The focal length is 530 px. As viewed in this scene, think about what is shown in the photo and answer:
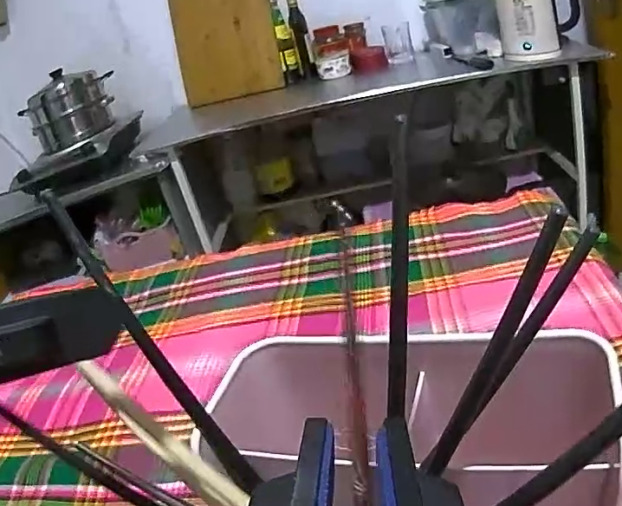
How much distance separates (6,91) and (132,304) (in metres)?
1.465

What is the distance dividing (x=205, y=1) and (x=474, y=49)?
78.5 centimetres

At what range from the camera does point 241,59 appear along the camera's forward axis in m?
1.507

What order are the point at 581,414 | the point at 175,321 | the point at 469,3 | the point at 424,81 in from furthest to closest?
the point at 469,3 → the point at 424,81 → the point at 175,321 → the point at 581,414

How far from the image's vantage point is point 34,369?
0.391 feet

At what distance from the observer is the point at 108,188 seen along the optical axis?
1256 millimetres

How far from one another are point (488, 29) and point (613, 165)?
1.676 feet

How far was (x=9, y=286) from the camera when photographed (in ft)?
4.874

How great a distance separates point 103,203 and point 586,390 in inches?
55.48

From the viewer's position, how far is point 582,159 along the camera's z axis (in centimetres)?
122.4

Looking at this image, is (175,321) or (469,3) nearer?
(175,321)

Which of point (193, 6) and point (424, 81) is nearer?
point (424, 81)

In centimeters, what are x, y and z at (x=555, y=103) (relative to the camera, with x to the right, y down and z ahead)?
(69.8, -44.8, 139.6)

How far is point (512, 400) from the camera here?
0.190 meters

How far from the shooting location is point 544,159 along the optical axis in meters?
1.426

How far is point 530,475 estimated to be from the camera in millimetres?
152

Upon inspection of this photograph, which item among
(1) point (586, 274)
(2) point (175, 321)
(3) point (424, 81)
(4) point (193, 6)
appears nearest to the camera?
(1) point (586, 274)

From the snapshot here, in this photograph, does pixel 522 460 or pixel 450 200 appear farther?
pixel 450 200

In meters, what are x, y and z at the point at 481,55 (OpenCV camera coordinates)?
(0.424, -0.512, 1.254)

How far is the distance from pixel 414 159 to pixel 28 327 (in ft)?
4.859

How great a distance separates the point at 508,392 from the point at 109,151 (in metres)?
1.294

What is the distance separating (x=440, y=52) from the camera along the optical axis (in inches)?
56.73

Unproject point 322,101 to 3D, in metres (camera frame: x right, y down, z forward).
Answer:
(0.024, -0.347, 1.195)
